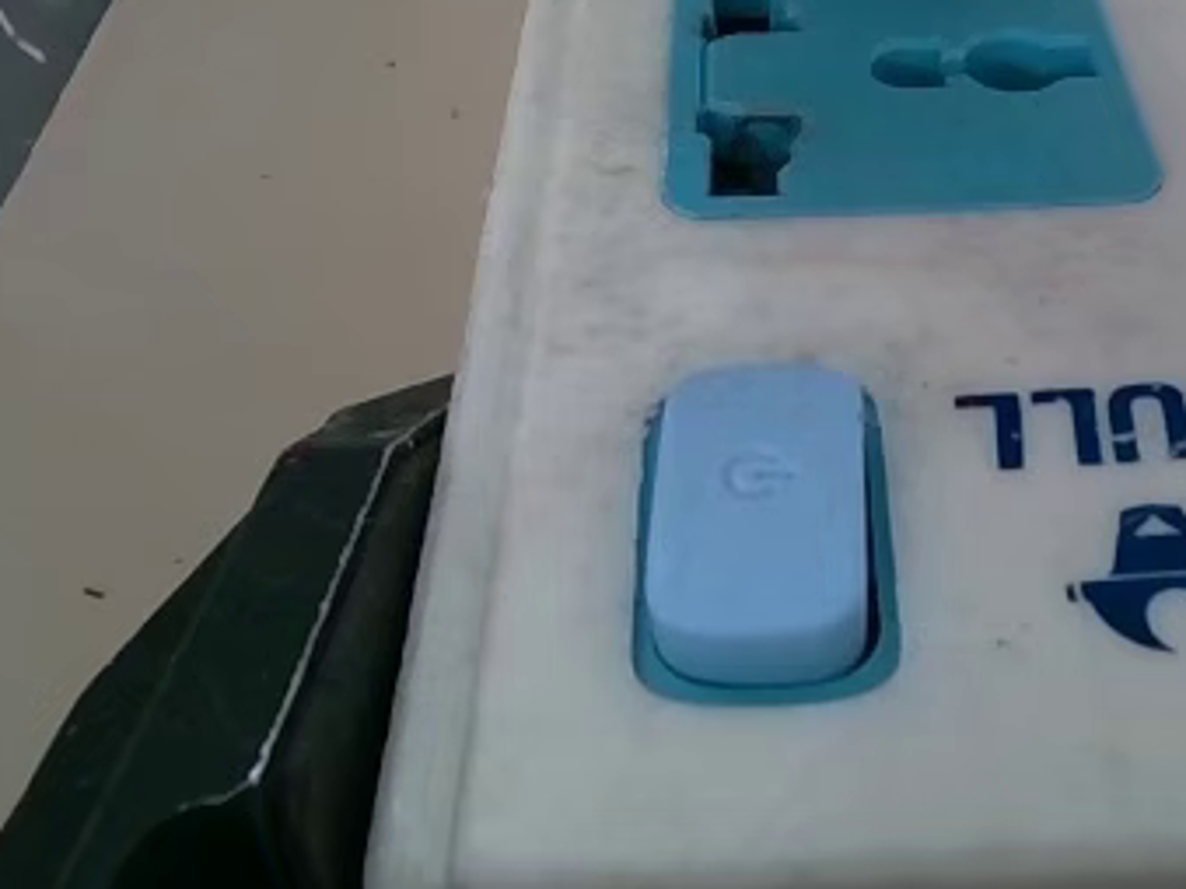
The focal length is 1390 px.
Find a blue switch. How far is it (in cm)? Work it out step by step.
Pixel: (757, 512)
Opposite edges: (757, 365), (757, 687)
Apparent size = 687 − 365 = 322 px
True size ≈ 1.7 cm
Depth = focal length × true size / apparent size = 1390 × 1.7 / 322 = 7.3 cm
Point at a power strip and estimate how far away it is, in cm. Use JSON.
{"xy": [967, 600], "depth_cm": 6.8}
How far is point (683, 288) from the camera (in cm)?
8.1
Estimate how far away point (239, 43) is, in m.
0.166
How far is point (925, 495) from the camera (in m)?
0.072
